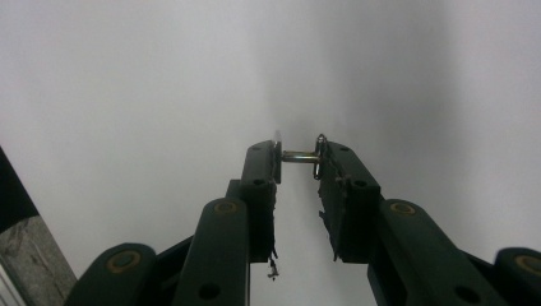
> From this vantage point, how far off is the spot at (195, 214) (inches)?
6.1 in
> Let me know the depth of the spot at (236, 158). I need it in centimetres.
14.6 cm
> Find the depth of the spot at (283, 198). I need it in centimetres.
15.2 cm
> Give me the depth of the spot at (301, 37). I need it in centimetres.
13.1 cm
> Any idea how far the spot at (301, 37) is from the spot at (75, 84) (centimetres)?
11.3 cm
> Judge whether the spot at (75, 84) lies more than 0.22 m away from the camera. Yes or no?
no
